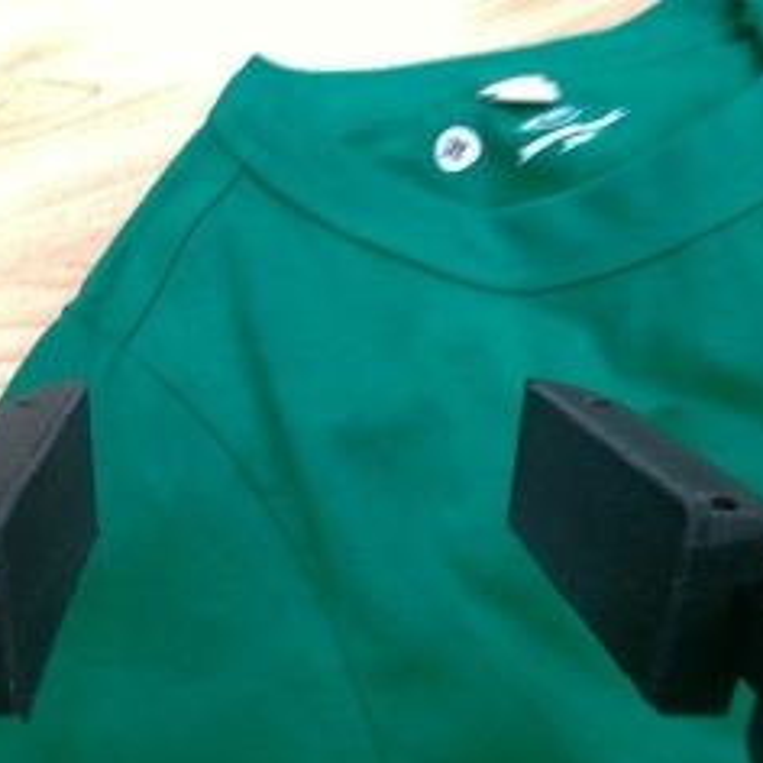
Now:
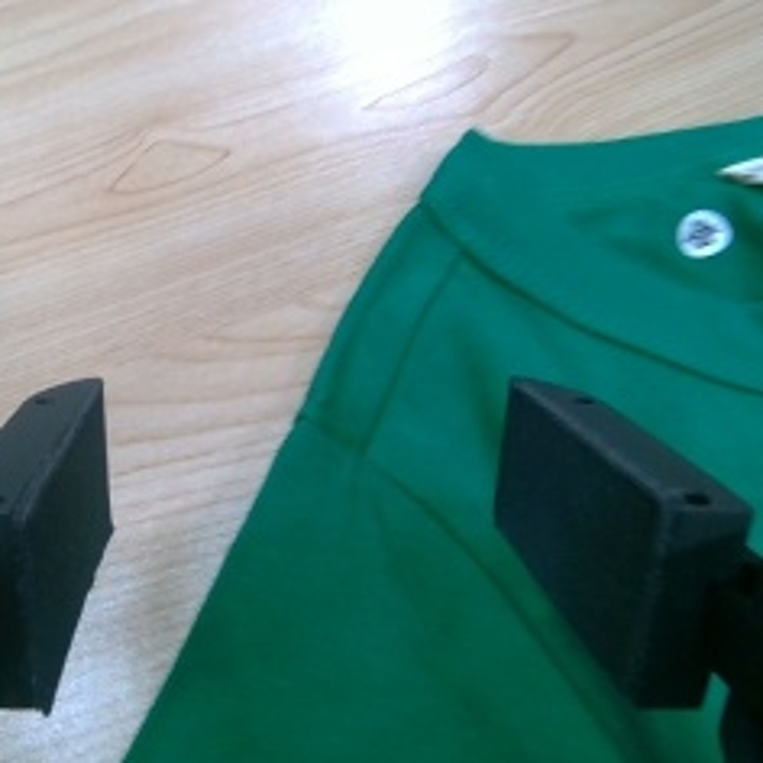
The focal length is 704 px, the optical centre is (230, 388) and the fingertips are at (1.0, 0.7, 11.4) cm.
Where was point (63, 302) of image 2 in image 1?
out of view
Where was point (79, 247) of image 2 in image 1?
out of view
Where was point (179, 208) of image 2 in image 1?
[48, 142]
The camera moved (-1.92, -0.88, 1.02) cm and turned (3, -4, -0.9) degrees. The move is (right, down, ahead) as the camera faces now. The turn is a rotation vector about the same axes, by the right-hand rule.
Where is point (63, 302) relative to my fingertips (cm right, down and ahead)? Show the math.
Same point in image 1: out of view, so can't triangulate
Depth by eye ≈ 15.5 cm
Right of the camera = (x - centre x) · depth / focal length = (63 - 230) · 15.5 / 704 = -3.7 cm
Down from the camera = (y - centre y) · depth / focal length = (302 - 388) · 15.5 / 704 = -1.9 cm
Offset = (right, down, depth) - fingertips = (-3.7, -1.9, 15.5) - (1.0, 0.7, 11.4) = (-4.7, -2.6, 4.1) cm
Would closing now pinch that exact spot? no
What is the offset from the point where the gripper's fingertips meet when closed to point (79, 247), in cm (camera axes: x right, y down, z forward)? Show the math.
Same point in image 1: out of view, so can't triangulate
Depth by eye ≈ 16.2 cm
Right of the camera = (x - centre x) · depth / focal length = (79 - 230) · 16.2 / 704 = -3.5 cm
Down from the camera = (y - centre y) · depth / focal length = (247 - 388) · 16.2 / 704 = -3.2 cm
Offset = (right, down, depth) - fingertips = (-3.5, -3.2, 16.2) - (1.0, 0.7, 11.4) = (-4.5, -3.9, 4.8) cm
Would closing now pinch that exact spot? no
